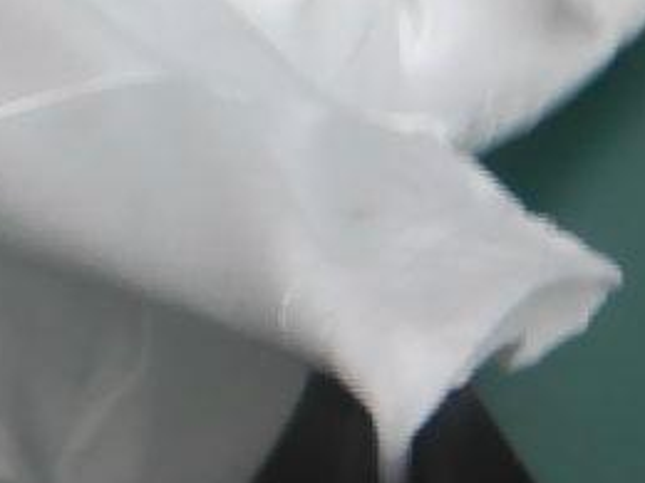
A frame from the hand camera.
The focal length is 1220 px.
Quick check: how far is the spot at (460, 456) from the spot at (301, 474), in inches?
around 0.5 in

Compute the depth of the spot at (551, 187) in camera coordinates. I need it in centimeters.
around 46.4 cm

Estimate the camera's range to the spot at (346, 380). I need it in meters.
around 0.114 m

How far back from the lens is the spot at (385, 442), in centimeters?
around 10.4 cm

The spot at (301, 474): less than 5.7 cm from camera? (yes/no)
no

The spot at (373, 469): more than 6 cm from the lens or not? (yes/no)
yes

